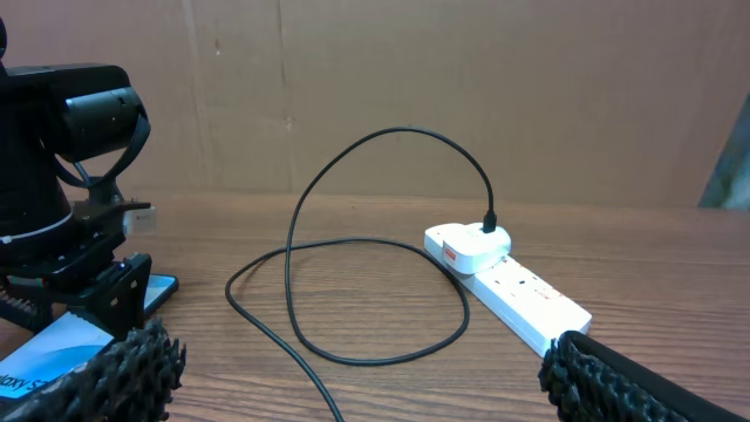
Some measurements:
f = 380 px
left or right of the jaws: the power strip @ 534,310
right
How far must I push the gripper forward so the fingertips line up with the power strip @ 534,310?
202 millimetres
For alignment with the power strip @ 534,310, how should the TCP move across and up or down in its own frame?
right: 145 millimetres / down: 153 millimetres
